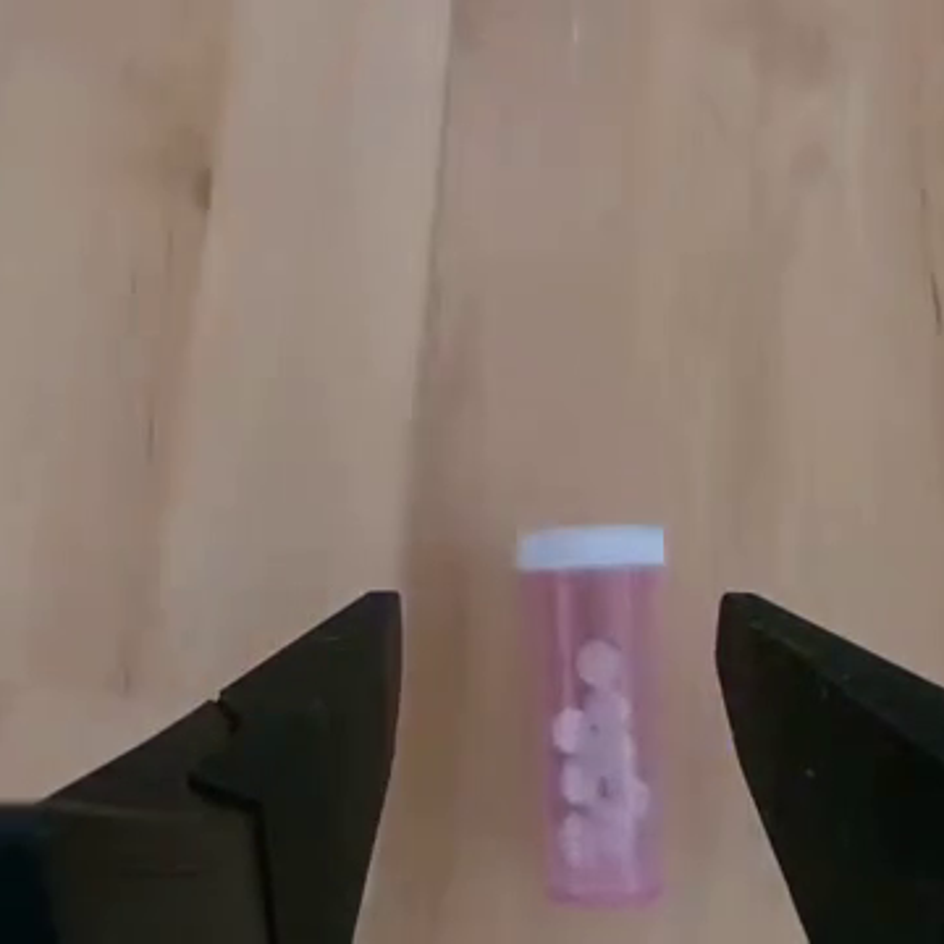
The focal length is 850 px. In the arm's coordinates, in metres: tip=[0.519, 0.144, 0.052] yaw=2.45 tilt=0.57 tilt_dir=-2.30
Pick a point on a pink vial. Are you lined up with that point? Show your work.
Pink vial: at (593, 709)
Spot straight below the gripper: (543, 633)
Offset right in the picture ~ 0.009 m
Offset up in the picture ~ -0.014 m
Picture right, in the arm's axes = (cos(yaw), sin(yaw)) = (cos(2.45), sin(2.45)) = (-0.770, 0.638)
Picture up, in the arm's axes = (-sin(yaw), cos(yaw)) = (-0.638, -0.770)
Move = offset right * picture right + offset up * picture up = 0.009 * (-0.770, 0.638) + (-0.014) * (-0.638, -0.770) = (0.002, 0.017) m
New position = tip + move = (0.519, 0.144) + (0.002, 0.017) = (0.521, 0.161) m
Length of the move = sqrt(0.002**2 + 0.017**2) = 0.017 m
Lined up (within 0.02 m)? 0.017 < 0.02, so yes
